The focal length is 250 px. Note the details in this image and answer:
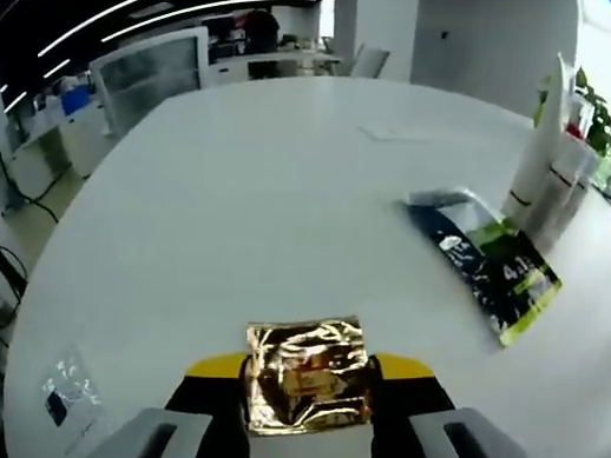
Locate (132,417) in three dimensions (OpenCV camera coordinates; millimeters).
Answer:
(-97, 102, 83)

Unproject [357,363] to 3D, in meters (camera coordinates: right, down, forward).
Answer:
(0.026, 0.065, 0.107)

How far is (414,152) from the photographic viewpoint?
298 mm

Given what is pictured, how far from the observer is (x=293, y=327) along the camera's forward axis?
122 millimetres

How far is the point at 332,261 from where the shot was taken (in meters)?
0.17

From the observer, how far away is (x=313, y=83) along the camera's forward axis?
0.65m

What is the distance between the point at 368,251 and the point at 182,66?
36.44 inches

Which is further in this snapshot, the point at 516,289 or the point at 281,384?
the point at 516,289

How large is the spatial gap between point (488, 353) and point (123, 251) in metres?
0.28

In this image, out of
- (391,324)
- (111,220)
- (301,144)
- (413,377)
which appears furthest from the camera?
(301,144)

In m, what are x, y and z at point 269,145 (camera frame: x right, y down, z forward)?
(-0.045, -0.105, 0.301)

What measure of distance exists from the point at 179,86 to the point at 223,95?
1.185 ft

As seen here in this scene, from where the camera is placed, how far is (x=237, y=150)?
0.968 feet

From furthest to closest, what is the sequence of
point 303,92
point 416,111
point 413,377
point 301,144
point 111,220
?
point 303,92, point 416,111, point 301,144, point 111,220, point 413,377

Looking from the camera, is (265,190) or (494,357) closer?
(494,357)

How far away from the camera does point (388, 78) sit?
2269mm

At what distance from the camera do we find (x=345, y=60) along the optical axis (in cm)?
222.3

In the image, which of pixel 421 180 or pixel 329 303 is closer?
pixel 329 303

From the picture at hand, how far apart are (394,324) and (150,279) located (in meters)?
0.17

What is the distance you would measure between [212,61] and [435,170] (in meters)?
2.06

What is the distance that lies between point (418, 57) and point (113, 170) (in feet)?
12.09

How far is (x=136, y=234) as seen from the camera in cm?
18.8

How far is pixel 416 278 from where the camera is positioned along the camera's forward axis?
0.15m
